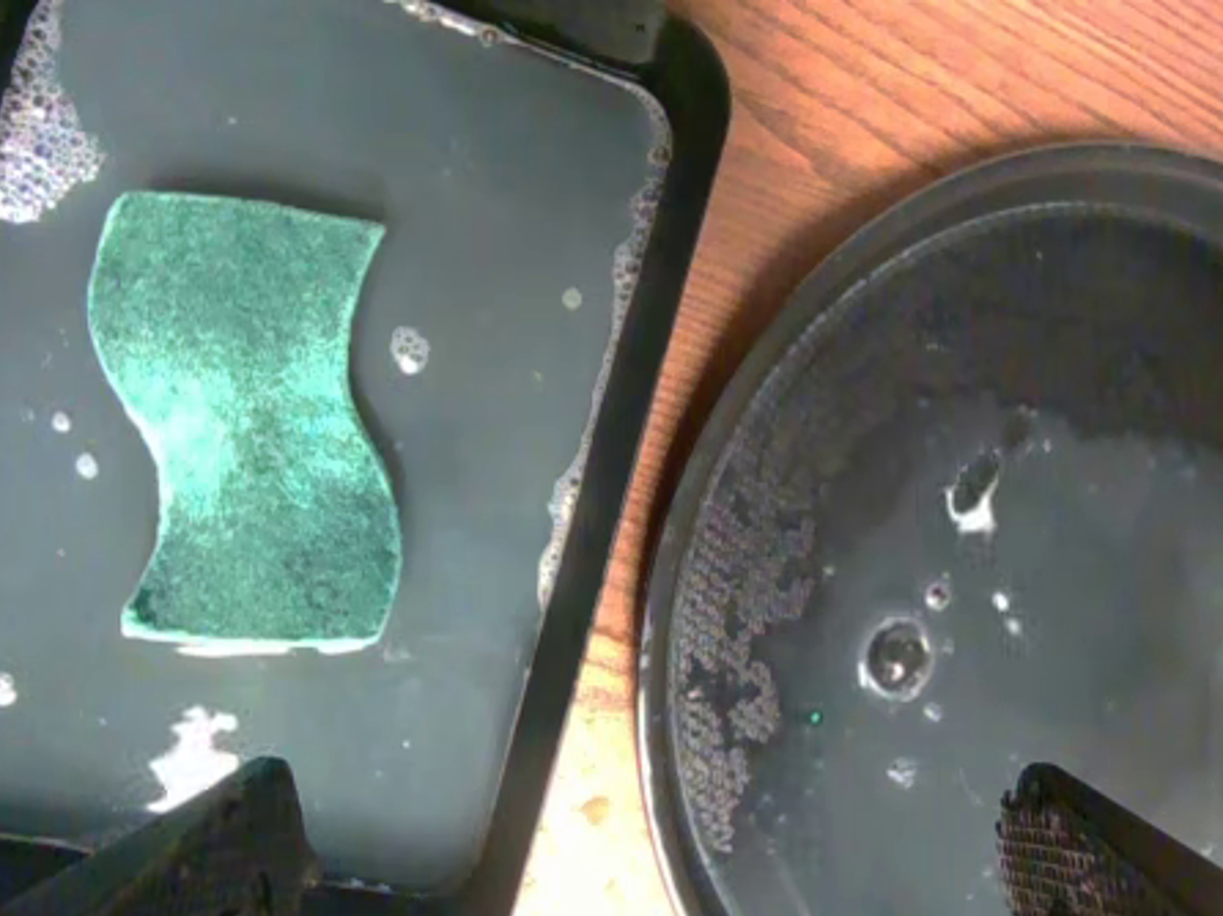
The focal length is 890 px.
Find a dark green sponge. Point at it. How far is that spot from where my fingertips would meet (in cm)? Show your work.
Where the fingertips would meet: pixel (645, 810), depth ≈ 9.5 cm
Dark green sponge: pixel (228, 275), depth ≈ 22.4 cm
Forward = object depth − fingertip depth = 22.4 − 9.5 = 12.9 cm
Right of the fingertips ≈ -10.7 cm
Down from the fingertips ≈ -8.9 cm
Distance = √(forward² + right² + down²) = √(12.9² + (-10.7)² + (-8.9)²) = 19.0 cm
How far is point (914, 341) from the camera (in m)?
0.304
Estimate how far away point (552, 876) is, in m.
0.284
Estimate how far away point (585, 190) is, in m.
0.270
